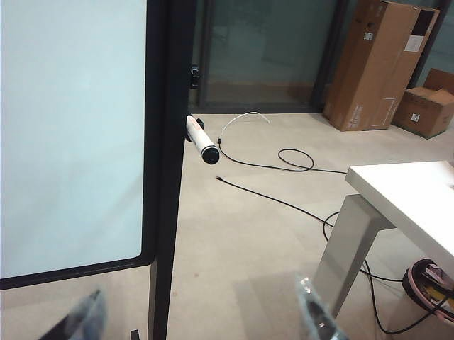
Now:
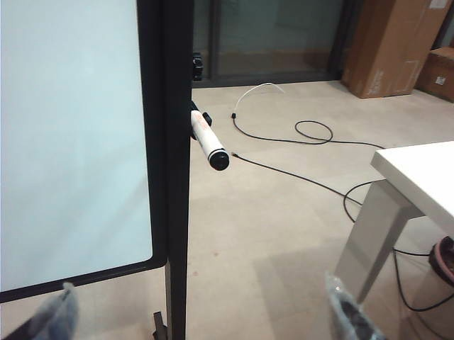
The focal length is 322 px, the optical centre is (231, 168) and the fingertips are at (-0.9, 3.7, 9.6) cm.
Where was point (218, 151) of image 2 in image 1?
[210, 147]
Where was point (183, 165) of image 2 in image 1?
[176, 165]
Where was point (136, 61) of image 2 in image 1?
[141, 61]
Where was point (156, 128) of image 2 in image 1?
[154, 129]
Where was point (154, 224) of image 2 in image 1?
[145, 221]
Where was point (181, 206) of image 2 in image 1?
[172, 206]
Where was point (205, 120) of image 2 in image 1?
[199, 124]
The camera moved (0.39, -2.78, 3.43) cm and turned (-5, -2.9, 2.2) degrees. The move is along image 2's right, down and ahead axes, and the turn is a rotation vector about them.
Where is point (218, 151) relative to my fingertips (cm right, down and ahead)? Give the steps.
Same point in image 1: (210, 147)
Lens distortion: small
Without the rotation = (210, 147) rotated by (5, 2.9, -2.2) degrees = (225, 119)
Parallax in y = 119 - 151 = -32 px
Pixels from centre = 119 - 168 = -49 px
Depth = (focal length * move down - pixels from centre * move ahead) / parallax = (322 * (-2.78) - (-49) * 3.43) / (-32) = (-895.16 - (-168.07)) / (-32) = -727.09 / (-32) = 22.7 cm
Right of the camera = (x - centre x) * depth / focal length = (218 - 231) * 22.7 / 322 = -0.9 cm
Down from the camera = (y - centre y) * depth / focal length = (151 - 168) * 22.7 / 322 = -1.2 cm
From the fingertips = (right, down, depth) - fingertips = (-0.9, -1.2, 22.7) - (-0.9, 3.7, 9.6) = (0.0, -4.9, 13.1) cm
Between the fingers? no
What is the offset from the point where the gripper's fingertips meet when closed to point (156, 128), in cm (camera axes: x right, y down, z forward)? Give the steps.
Same point in image 1: (154, 129)
Lens distortion: small
Without the rotation = (154, 129) rotated by (5, 2.9, -2.2) degrees = (168, 103)
Parallax in y = 103 - 128 = -25 px
Pixels from centre = 103 - 168 = -65 px
Depth = (focal length * move down - pixels from centre * move ahead) / parallax = (322 * (-2.78) - (-65) * 3.43) / (-25) = (-895.16 - (-222.95)) / (-25) = -672.21 / (-25) = 26.9 cm
Right of the camera = (x - centre x) * depth / focal length = (156 - 231) * 26.9 / 322 = -6.3 cm
Down from the camera = (y - centre y) * depth / focal length = (128 - 168) * 26.9 / 322 = -3.3 cm
From the fingertips = (right, down, depth) - fingertips = (-6.3, -3.3, 26.9) - (-0.9, 3.7, 9.6) = (-5.4, -7.0, 17.3) cm
Between the fingers? no
